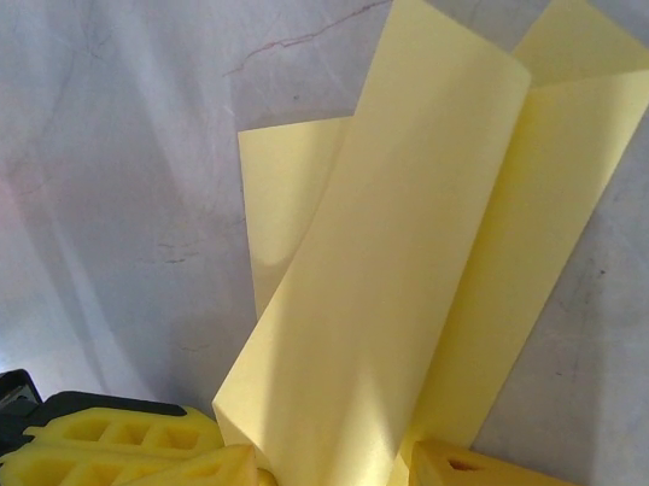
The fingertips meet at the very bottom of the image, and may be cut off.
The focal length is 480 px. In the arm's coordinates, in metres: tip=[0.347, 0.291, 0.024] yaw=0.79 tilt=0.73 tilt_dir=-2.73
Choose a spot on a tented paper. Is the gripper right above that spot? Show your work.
Tented paper: at (427, 240)
Going straight down, the gripper lands at: (333, 469)
Gap right in the image ≈ 0.018 m
Gap up in the image ≈ 0.046 m
Image right, in the arm's axes = (cos(yaw), sin(yaw)) = (cos(0.79), sin(0.79)) = (0.704, 0.710)
Image up, in the arm's axes = (-sin(yaw), cos(yaw)) = (-0.710, 0.704)
Move = gap right × image right + gap up × image up = 0.018 × (0.704, 0.710) + 0.046 × (-0.710, 0.704) = (-0.020, 0.045) m
Goal = tip + move = (0.347, 0.291) + (-0.020, 0.045) = (0.327, 0.336) m
Distance to move = √((-0.020)² + 0.045²) = 0.049 m
Lined up (within 0.02 m)? 0.049 ≥ 0.02, so no
